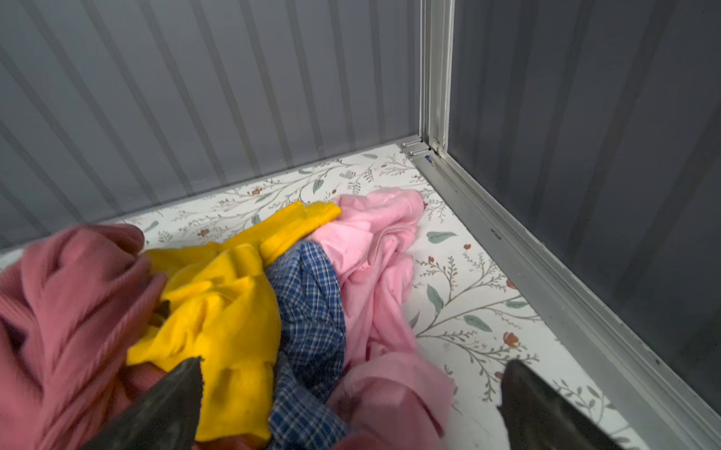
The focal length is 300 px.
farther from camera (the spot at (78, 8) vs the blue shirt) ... the spot at (78, 8)
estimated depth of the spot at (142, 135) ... 42 centimetres
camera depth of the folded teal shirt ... no folded teal shirt in this image
